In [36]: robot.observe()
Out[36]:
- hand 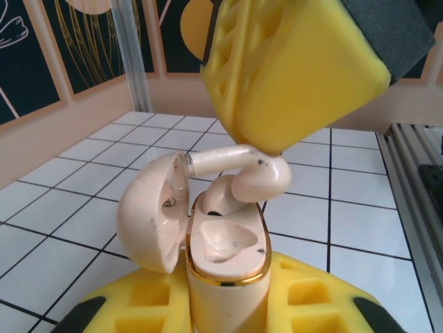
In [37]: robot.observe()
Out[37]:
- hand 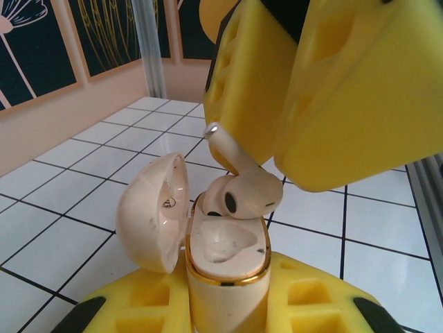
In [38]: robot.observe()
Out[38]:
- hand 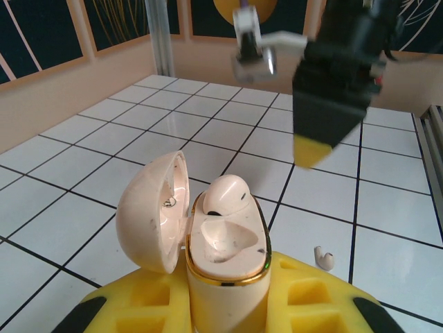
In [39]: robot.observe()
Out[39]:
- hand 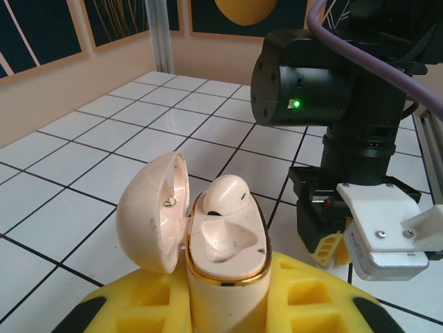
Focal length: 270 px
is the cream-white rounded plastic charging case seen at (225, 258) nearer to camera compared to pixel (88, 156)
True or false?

true

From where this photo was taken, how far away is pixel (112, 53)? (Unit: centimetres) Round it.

68 cm

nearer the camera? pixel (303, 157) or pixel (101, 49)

pixel (303, 157)

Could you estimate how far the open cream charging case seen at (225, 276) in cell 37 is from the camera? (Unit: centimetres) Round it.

6 cm

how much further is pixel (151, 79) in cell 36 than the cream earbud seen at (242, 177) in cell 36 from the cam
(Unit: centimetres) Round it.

77 cm

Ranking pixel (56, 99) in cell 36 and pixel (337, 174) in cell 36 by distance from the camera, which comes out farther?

pixel (56, 99) in cell 36

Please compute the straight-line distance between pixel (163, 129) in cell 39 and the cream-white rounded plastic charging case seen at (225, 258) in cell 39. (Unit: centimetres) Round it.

50 cm

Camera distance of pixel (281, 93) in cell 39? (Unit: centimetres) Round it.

19 cm

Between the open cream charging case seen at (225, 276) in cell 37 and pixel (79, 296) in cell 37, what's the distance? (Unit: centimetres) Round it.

32 cm

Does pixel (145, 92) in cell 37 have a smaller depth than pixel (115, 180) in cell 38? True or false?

false

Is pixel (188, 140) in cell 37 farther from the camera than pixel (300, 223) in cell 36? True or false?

true

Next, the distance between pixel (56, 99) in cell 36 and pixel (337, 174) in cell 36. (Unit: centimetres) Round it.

62 cm

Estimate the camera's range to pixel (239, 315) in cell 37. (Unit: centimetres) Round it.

6 cm

